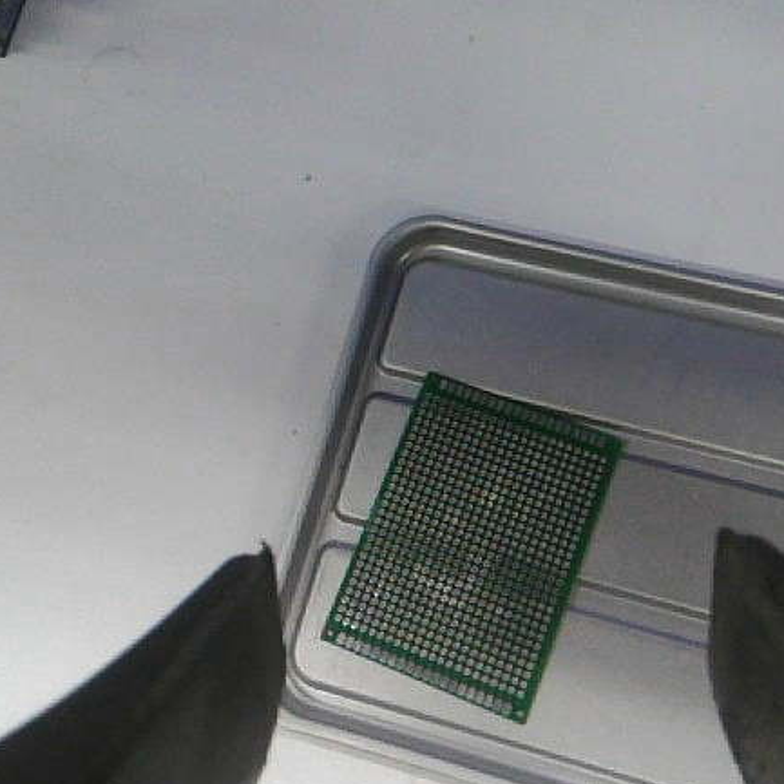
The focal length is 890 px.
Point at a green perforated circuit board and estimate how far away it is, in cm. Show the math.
Position in the image: (469, 553)
Edge pixels: (422, 679), (531, 407)
Apparent span = sqrt((531 - 422)**2 + (679 - 407)**2) = 293 px
Actual span ~ 8.0 cm
Distance from the camera = focal length * actual span / apparent span = 890 * 8.0 / 293 = 24.3 cm
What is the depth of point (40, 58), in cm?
29.9
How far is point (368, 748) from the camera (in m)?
0.240
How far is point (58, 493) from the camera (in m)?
0.264
